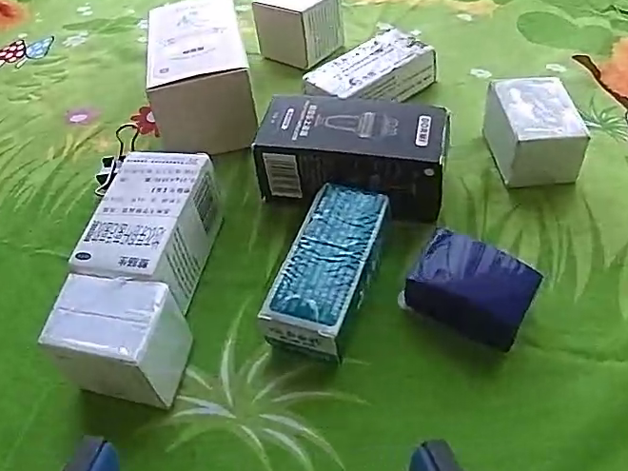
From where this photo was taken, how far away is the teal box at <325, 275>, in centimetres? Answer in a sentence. The range from the camera to the teal box at <325, 275> is 22.0cm.
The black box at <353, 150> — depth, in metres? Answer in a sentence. The black box at <353, 150> lies at roughly 0.238m from the camera.
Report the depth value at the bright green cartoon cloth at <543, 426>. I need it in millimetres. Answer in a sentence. From where the picture was taken, the bright green cartoon cloth at <543, 426> is about 200mm away.
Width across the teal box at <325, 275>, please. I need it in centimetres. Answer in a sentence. A grasp on the teal box at <325, 275> requires a jaw opening of about 3.4cm.
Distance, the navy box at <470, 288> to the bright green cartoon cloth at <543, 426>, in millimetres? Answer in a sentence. The distance from the navy box at <470, 288> to the bright green cartoon cloth at <543, 426> is 60mm.
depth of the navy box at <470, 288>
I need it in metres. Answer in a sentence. The distance from the camera to the navy box at <470, 288> is 0.212m.
